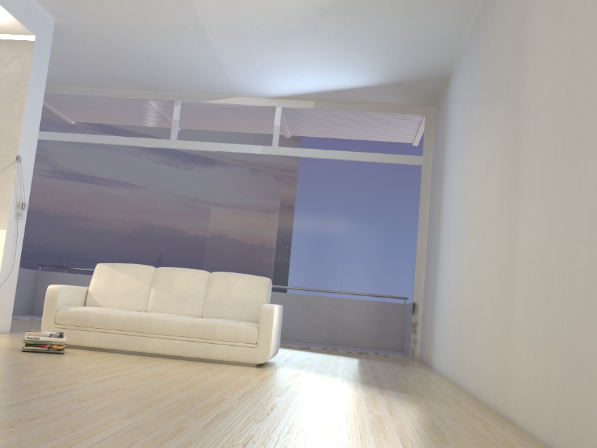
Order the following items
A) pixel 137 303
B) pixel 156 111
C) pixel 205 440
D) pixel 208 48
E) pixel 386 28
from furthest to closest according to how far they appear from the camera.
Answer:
1. pixel 156 111
2. pixel 208 48
3. pixel 386 28
4. pixel 137 303
5. pixel 205 440

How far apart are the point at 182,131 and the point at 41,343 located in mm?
10580

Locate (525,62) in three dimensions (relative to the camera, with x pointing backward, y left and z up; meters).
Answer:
(-4.02, -1.49, 1.06)

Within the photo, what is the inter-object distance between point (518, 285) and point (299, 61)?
468 centimetres

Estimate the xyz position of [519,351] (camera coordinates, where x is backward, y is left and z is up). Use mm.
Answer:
(-3589, -1312, -757)

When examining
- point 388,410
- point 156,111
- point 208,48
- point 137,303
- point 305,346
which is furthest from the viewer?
point 156,111

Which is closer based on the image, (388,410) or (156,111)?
(388,410)

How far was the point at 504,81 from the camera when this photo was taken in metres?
4.57

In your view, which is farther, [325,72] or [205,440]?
[325,72]

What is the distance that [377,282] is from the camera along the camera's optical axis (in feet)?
27.9

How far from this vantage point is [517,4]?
14.4 ft

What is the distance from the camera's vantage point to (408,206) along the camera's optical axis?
8613 millimetres

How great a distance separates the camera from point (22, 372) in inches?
149

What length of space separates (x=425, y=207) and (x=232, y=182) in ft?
9.22

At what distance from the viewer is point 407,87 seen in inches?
318

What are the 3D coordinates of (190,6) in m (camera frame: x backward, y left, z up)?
(-6.35, 1.13, 2.28)

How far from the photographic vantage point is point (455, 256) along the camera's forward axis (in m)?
6.09

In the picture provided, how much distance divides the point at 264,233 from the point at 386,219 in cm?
176

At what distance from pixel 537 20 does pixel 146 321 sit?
395 centimetres

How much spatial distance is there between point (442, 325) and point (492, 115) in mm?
2532

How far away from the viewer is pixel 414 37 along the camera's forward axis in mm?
6623

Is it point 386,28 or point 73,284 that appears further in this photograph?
point 73,284

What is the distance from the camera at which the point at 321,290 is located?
28.0ft
